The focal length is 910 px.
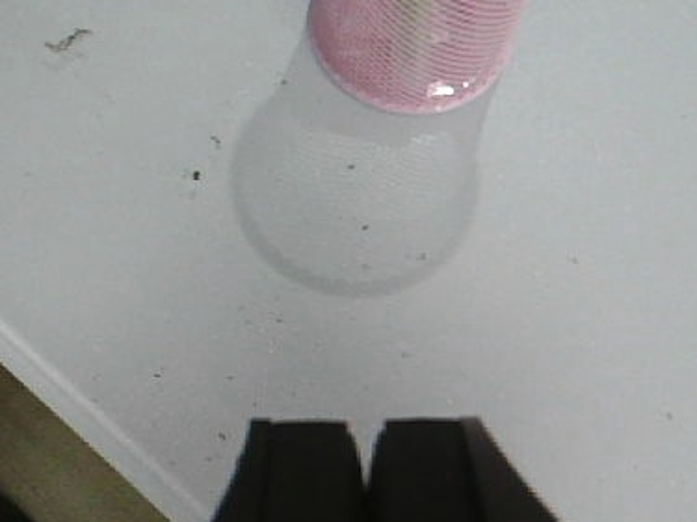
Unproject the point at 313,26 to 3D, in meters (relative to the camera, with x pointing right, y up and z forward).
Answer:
(-0.013, 0.089, 0.348)

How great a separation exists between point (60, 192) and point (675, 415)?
0.231 meters

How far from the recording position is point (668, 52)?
0.371m

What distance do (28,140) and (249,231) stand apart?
0.088 m

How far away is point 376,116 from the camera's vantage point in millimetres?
351

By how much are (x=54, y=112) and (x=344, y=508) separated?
0.281 m

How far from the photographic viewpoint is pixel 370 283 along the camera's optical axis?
0.328 metres

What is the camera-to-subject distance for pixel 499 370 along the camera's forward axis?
321 millimetres

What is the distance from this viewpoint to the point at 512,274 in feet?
1.095

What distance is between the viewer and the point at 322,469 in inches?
3.99

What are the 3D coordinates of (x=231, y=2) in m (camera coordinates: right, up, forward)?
(-0.047, 0.103, 0.363)

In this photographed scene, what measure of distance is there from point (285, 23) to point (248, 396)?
150 mm

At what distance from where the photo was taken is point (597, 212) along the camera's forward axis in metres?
0.345

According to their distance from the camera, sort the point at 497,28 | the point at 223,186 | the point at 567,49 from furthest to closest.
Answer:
the point at 567,49 > the point at 223,186 > the point at 497,28

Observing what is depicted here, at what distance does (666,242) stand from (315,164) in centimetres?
13.4

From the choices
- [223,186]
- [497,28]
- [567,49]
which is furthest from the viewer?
[567,49]

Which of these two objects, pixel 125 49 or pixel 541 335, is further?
pixel 125 49

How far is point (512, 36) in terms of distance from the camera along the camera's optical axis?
340mm

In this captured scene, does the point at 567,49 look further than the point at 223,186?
Yes

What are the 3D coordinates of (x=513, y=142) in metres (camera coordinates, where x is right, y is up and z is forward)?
(0.064, 0.046, 0.352)

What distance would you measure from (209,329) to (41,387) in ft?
0.189

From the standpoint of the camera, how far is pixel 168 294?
320 mm
